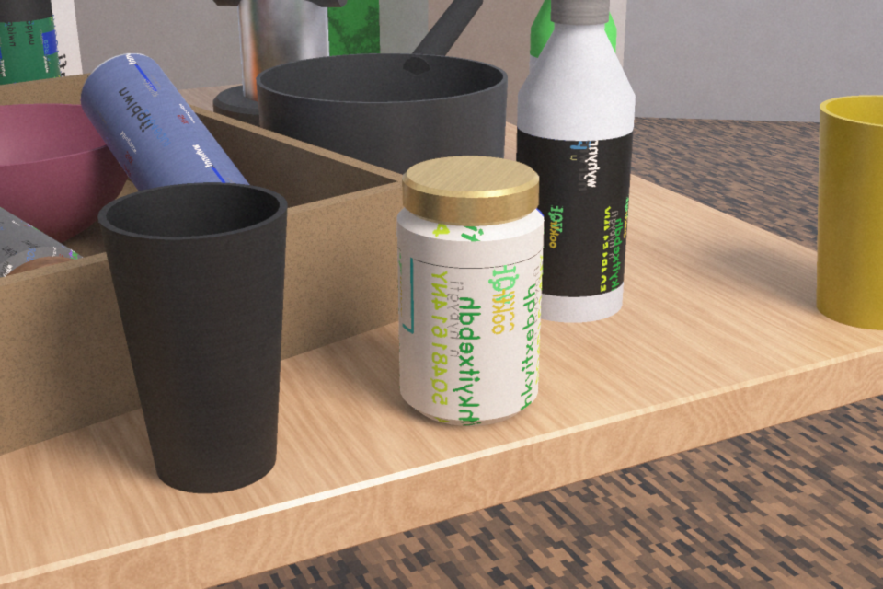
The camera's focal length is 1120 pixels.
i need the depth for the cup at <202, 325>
16.4 in.
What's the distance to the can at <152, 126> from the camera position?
24.9 in.
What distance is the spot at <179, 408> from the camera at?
17.0 in.
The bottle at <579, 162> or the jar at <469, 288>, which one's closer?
The jar.
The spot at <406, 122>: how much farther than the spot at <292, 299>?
5.1 in.
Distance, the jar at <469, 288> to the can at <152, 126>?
10.1 in.
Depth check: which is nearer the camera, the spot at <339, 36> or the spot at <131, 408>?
The spot at <131, 408>.
